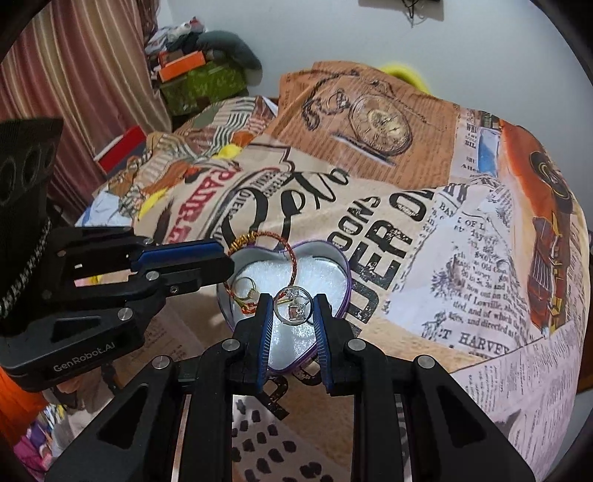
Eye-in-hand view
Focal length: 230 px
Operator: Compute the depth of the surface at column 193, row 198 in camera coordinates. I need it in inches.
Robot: ~9.7 in
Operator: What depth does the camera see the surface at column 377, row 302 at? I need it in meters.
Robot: ~0.170 m
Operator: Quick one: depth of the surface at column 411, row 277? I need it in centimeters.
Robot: ~17.2 cm
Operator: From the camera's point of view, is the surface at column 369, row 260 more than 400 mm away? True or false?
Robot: false
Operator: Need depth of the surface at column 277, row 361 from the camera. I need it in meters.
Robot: ~0.134 m
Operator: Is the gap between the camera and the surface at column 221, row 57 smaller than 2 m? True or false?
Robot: true
